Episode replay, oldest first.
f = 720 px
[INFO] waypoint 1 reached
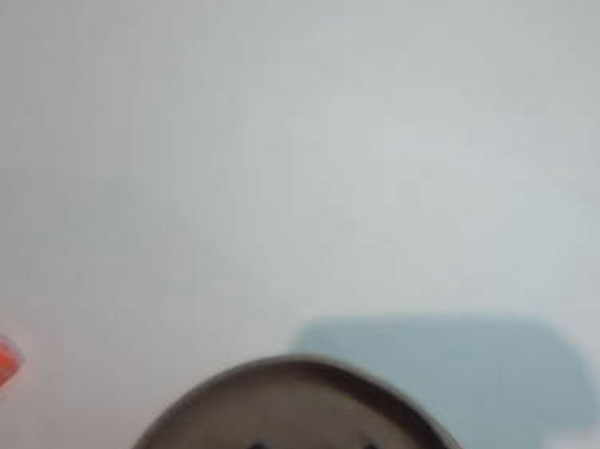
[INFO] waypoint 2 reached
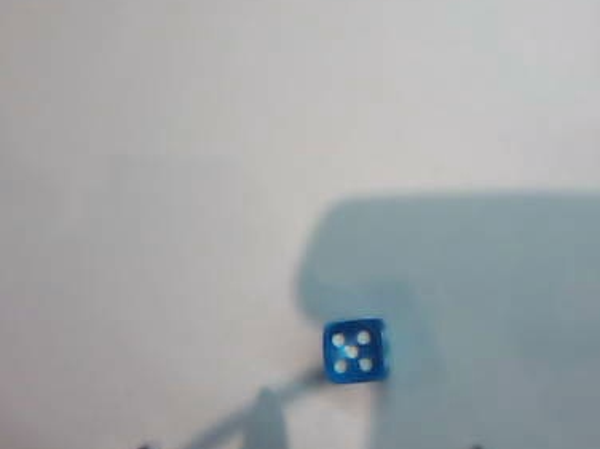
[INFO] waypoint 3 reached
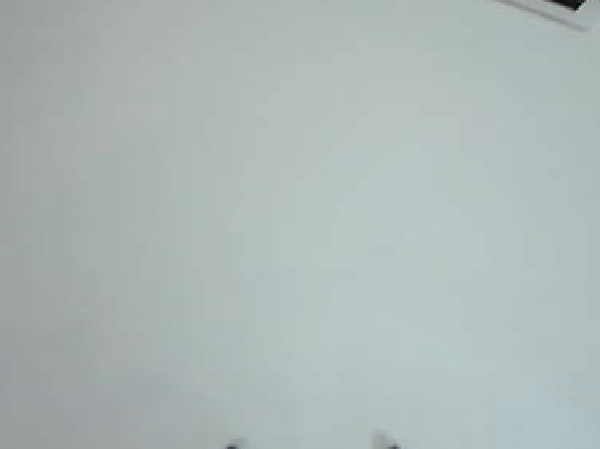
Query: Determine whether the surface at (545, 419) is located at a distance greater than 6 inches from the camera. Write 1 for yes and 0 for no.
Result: 1
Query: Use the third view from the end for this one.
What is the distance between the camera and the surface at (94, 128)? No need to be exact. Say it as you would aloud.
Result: Nine inches
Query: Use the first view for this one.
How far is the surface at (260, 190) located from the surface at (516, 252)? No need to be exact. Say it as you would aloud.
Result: Three inches
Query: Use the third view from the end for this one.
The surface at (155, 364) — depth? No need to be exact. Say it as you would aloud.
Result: Eight inches
